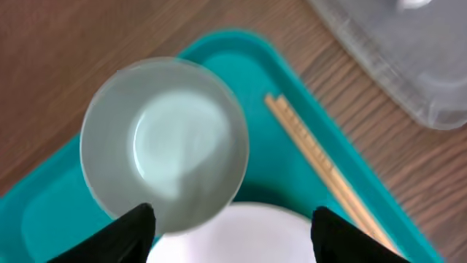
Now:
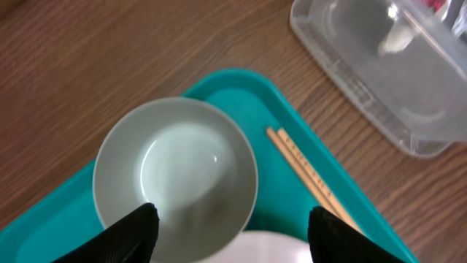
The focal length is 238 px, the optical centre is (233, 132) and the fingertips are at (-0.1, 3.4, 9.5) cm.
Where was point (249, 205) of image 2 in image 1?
[240, 176]
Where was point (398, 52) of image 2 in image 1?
[419, 8]
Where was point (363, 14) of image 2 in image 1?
out of view
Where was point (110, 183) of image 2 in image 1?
[100, 151]
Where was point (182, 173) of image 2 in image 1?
[176, 144]
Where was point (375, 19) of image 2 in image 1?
out of view
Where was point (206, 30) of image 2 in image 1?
out of view
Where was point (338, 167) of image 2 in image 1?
[342, 139]
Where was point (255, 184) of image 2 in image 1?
[246, 156]
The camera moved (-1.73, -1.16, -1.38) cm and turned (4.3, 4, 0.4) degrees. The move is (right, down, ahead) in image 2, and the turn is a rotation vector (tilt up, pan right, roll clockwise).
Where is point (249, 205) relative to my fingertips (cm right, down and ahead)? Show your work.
Match in image 1: (240, 176)
Lens distortion: small
With the camera's turn undone = (240, 176) rotated by (-4.3, -4, -0.4) degrees = (224, 195)
Disparity in x = 224 − 249 = -25 px
Pixels from centre = 224 − 233 = -9 px
Depth = (focal length × move right − pixels from centre × move ahead) ÷ disparity = (238 × (-1.73) − (-9) × (-1.38)) ÷ (-25) = (-411.74 − 12.42) ÷ (-25) = -424.16 ÷ (-25) = 17.0 cm
Right of the camera = (x − centre x) × depth ÷ focal length = (249 − 233) × 17.0 ÷ 238 = 1.1 cm
Down from the camera = (y − centre y) × depth ÷ focal length = (205 − 132) × 17.0 ÷ 238 = 5.2 cm
From the fingertips = (right, down, depth) − fingertips = (1.1, 5.2, 17.0) − (-0.1, 3.4, 9.5) = (1.2, 1.8, 7.5) cm
Between the fingers? no
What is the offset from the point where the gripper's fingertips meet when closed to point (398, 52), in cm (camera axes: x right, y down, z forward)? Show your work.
Match in image 1: (419, 8)
Lens distortion: small
With the camera's turn undone = (419, 8) rotated by (-4.3, -4, -0.4) degrees = (387, 34)
Disparity in y = 34 − 52 = -18 px
Pixels from centre = 34 − 132 = -98 px
Depth = (focal length × move down − pixels from centre × move ahead) ÷ disparity = (238 × (-1.16) − (-98) × (-1.38)) ÷ (-18) = (-276.08 − 135.24) ÷ (-18) = -411.32 ÷ (-18) = 22.9 cm
Right of the camera = (x − centre x) × depth ÷ focal length = (398 − 233) × 22.9 ÷ 238 = 15.9 cm
Down from the camera = (y − centre y) × depth ÷ focal length = (52 − 132) × 22.9 ÷ 238 = -7.7 cm
From the fingertips = (right, down, depth) − fingertips = (15.9, -7.7, 22.9) − (-0.1, 3.4, 9.5) = (16.0, -11.1, 13.4) cm
Between the fingers? no
